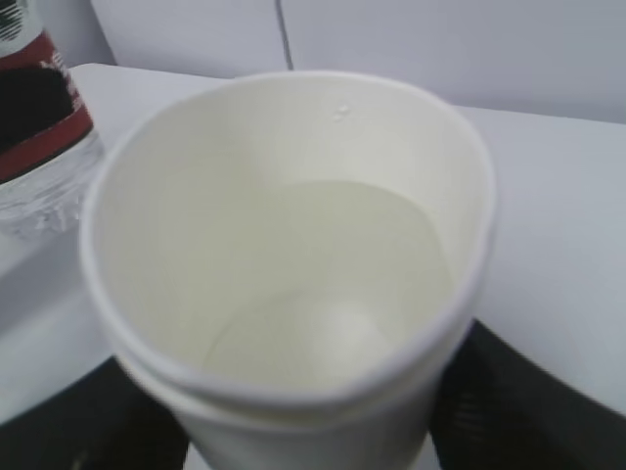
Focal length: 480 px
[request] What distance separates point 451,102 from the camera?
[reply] Approximately 0.362 metres.
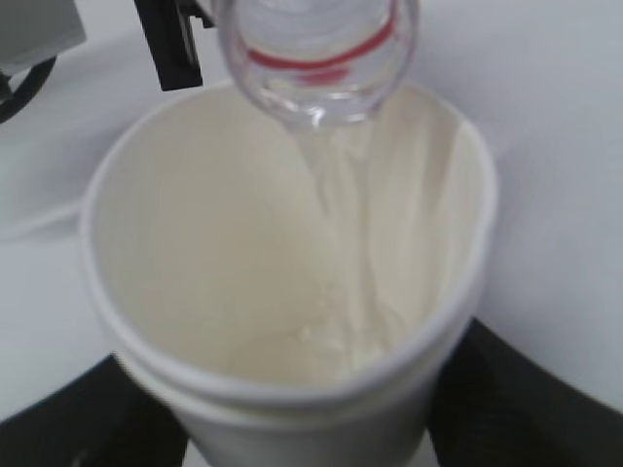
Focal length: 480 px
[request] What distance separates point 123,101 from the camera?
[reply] Approximately 0.328 metres.
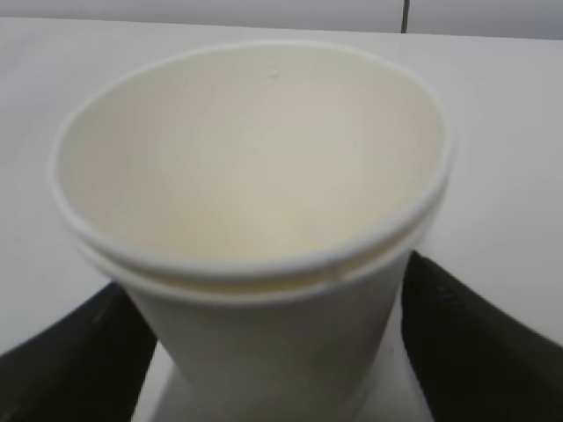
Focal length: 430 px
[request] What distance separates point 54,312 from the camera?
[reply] Approximately 0.162 metres.
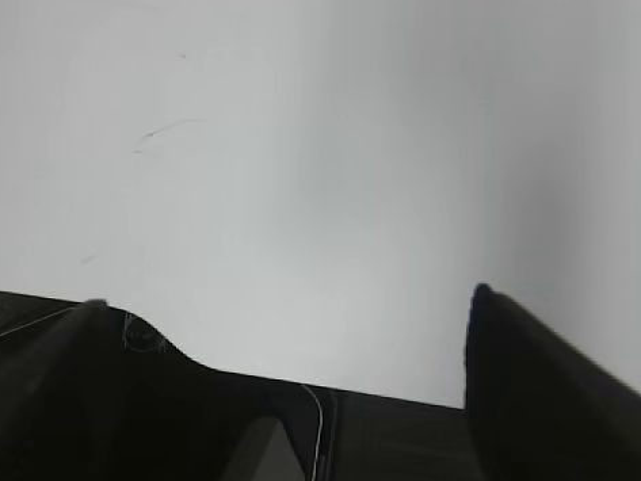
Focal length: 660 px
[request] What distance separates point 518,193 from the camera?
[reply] Approximately 0.349 metres.
